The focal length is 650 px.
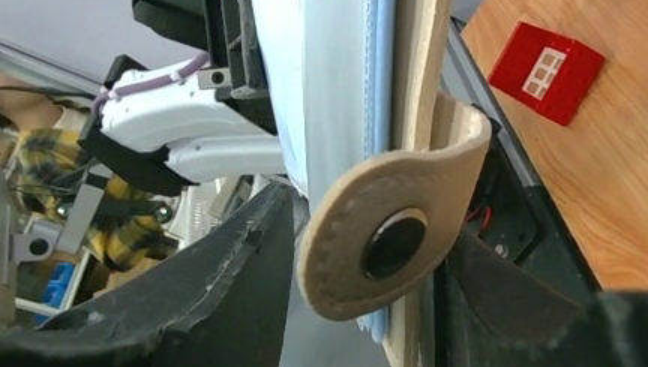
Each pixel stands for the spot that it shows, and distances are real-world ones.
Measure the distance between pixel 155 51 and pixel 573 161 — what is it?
534 millimetres

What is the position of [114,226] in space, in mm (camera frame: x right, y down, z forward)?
(-489, 98, 1580)

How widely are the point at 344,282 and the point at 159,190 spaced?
569 mm

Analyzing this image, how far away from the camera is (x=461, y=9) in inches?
30.92

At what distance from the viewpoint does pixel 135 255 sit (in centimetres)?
162.5

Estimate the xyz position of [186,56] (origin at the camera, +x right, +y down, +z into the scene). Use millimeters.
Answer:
(-169, -159, 805)

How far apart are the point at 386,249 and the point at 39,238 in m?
0.895

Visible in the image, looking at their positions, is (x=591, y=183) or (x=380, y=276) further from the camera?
(x=591, y=183)

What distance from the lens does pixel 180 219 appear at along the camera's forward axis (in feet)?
4.626

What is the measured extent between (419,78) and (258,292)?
4.5 centimetres

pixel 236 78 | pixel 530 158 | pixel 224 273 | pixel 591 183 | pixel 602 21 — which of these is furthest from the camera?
pixel 530 158

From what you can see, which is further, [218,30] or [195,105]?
[195,105]

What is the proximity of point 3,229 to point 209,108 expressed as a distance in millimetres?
419

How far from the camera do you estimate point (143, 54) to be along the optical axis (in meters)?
0.806

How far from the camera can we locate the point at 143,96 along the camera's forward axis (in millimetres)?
563

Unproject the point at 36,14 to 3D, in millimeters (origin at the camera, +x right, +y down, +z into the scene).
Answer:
(-339, -202, 773)

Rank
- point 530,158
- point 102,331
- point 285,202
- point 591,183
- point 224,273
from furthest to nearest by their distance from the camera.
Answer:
1. point 530,158
2. point 591,183
3. point 285,202
4. point 224,273
5. point 102,331

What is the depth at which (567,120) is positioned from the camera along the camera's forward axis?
495mm

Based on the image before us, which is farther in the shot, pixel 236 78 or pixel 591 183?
pixel 591 183

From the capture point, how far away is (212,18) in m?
0.305

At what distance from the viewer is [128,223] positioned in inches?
61.39

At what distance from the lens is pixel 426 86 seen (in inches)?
4.30

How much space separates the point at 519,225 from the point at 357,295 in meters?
0.419
